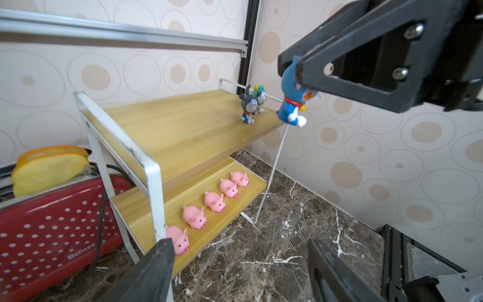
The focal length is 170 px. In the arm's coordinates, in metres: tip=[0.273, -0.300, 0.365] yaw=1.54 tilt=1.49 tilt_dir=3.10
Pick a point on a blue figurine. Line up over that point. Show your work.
Blue figurine: at (292, 99)
Spot straight below the gripper: below the picture
Offset right in the picture: about 0.032 m
Offset up in the picture: about 0.073 m
Picture right, in the arm's axes = (cos(yaw), sin(yaw)) = (cos(1.54), sin(1.54)) = (0.031, 1.000)
Picture up, in the arm's axes = (-sin(yaw), cos(yaw)) = (-1.000, 0.031)
Move = offset right * picture right + offset up * picture up = 0.032 * (0.031, 1.000) + 0.073 * (-1.000, 0.031) = (-0.072, 0.034) m
New position = tip + move = (0.273, -0.300) + (-0.072, 0.034) = (0.201, -0.266) m
Length of the move = sqrt((-0.072)^2 + 0.034^2) = 0.080 m
Lined up to begin with (within 0.02 m)? 0.080 >= 0.02, so no
